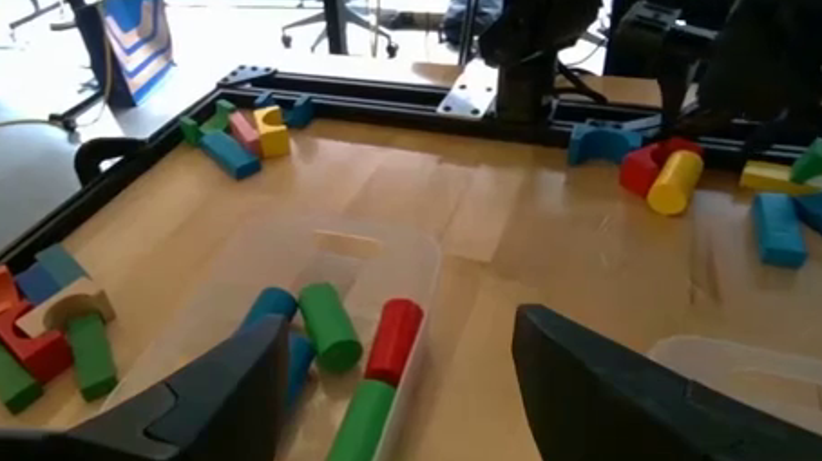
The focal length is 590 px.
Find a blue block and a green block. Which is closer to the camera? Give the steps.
Blue block: pixel (772, 208), depth ≈ 45.8 cm
Green block: pixel (8, 380), depth ≈ 40.6 cm
Comparison: 40.6 < 45.8
Closer: green block
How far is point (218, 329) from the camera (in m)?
0.443
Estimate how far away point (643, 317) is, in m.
0.406
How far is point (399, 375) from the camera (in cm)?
35.5
